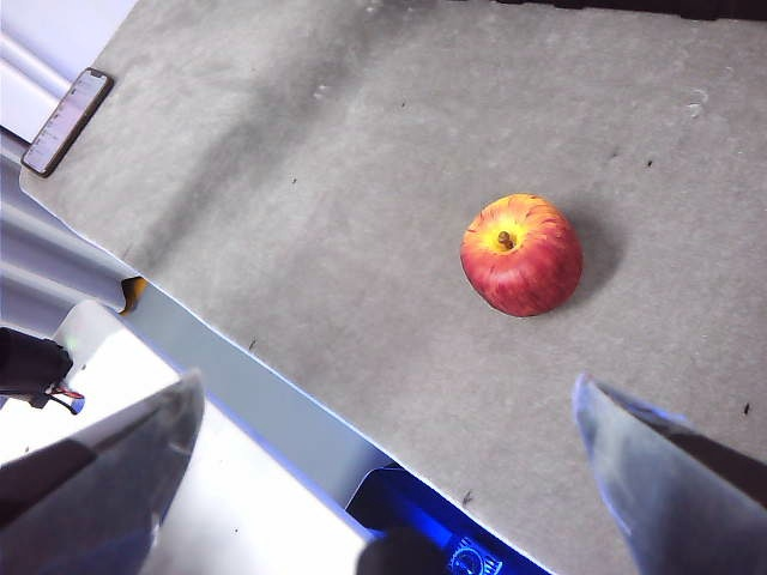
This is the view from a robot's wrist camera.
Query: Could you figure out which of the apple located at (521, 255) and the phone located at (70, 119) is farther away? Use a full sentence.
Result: From the camera's viewpoint, the farther of the apple located at (521, 255) and the phone located at (70, 119) is the phone.
